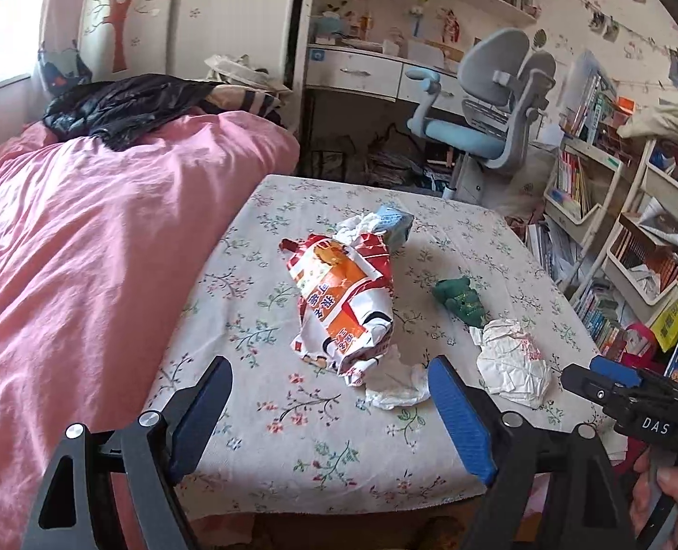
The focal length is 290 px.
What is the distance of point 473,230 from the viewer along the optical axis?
476 mm

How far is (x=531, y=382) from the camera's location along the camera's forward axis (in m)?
0.209

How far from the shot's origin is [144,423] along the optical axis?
0.196 feet

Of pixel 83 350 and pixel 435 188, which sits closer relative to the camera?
pixel 83 350

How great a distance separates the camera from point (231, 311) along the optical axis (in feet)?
0.821

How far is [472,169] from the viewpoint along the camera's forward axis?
4.132 ft

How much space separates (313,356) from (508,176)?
44.28 inches

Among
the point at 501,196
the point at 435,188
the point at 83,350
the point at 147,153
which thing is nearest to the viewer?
the point at 83,350

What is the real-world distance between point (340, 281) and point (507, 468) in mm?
190

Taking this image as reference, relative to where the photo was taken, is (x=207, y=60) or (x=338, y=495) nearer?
(x=338, y=495)

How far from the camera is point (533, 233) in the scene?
940 millimetres

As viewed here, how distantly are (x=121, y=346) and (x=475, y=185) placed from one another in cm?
144.0

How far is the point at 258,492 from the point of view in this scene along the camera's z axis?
151 mm

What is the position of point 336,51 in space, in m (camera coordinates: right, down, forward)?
(0.000, -0.966, 0.982)

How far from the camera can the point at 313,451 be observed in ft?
0.536

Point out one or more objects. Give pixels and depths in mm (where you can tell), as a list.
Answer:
- crumpled white paper wrapper (514, 363): 219 mm
- blue desk chair (486, 118): 764 mm
- blue-green carton (397, 222): 318 mm
- green knitted toy (460, 299): 282 mm
- pink bed (71, 259)
- crumpled orange-and-white snack bag (342, 302): 220 mm

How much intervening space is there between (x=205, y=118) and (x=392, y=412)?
73.3 centimetres

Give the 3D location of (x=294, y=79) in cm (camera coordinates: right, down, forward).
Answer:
(-17.9, -82.1, 101.3)
